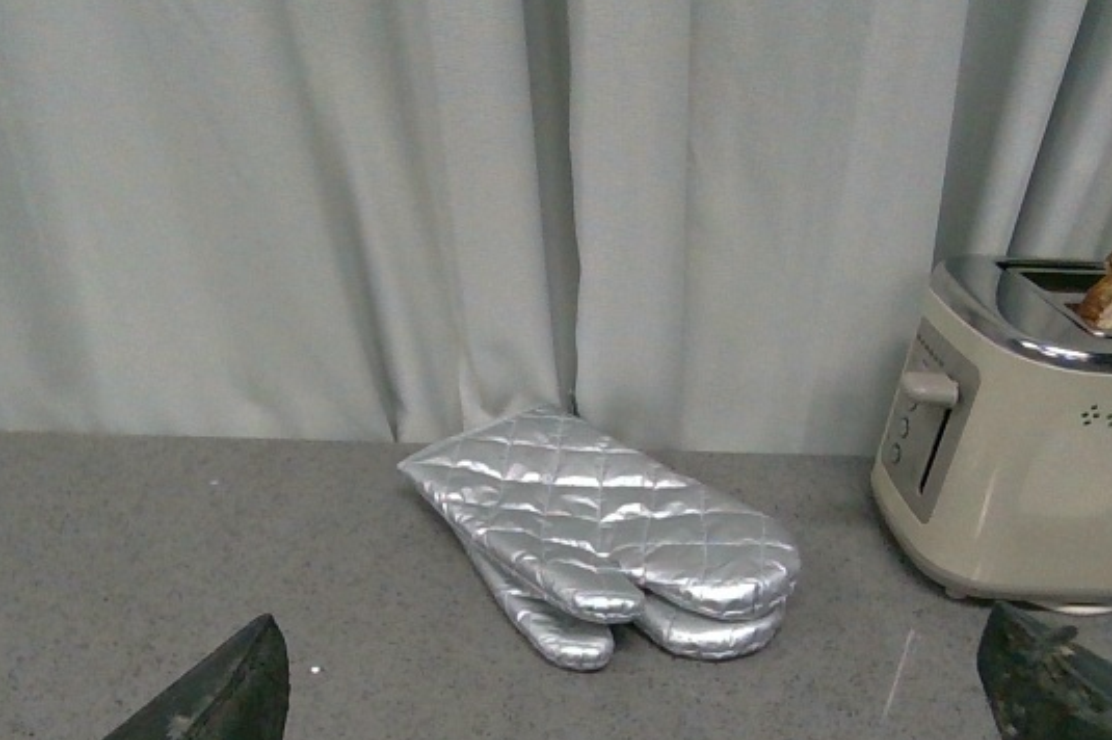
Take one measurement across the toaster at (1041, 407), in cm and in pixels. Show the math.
Real span ≈ 22.9 cm
Opposite edges: (1041, 260), (1041, 603)
Span in the image = 603 - 260 = 343 px
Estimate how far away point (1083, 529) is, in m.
0.490
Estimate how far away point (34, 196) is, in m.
0.591
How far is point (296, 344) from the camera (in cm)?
65.2
